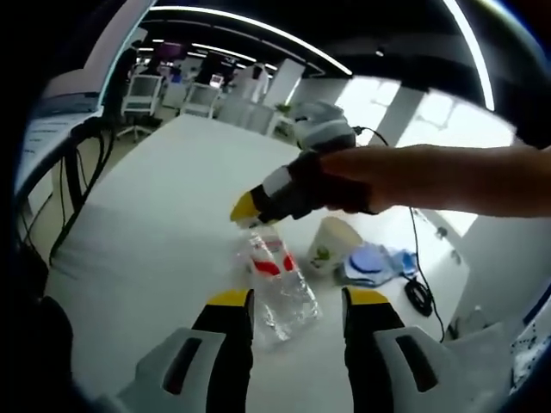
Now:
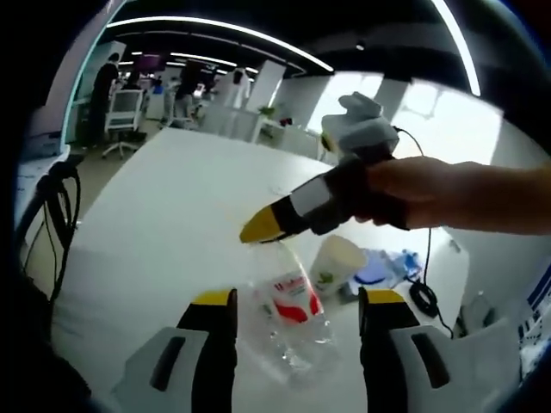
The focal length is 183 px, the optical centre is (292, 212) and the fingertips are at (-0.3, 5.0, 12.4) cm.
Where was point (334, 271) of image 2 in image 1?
[330, 246]
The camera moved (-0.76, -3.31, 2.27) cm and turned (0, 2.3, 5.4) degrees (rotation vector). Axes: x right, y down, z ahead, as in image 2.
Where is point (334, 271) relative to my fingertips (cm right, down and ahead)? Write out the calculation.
Match in image 1: (330, 246)
Lens distortion: small
Without the rotation = (330, 246) rotated by (0, -2.3, -5.4) degrees = (325, 242)
Disparity in y = 242 - 271 = -29 px
Pixels from centre = 242 - 212 = 30 px
Depth = (focal length * move down - pixels from centre * move ahead) / disparity = (183 * (-3.31) - 30 * 2.27) / (-29) = (-605.73 - 68.1) / (-29) = -673.83 / (-29) = 23.2 cm
Right of the camera ≈ 5.5 cm
Down from the camera ≈ 7.9 cm
Offset = (right, down, depth) - fingertips = (5.5, 7.9, 23.2) - (-0.3, 5.0, 12.4) = (5.8, 2.9, 10.8) cm
Between the fingers? no
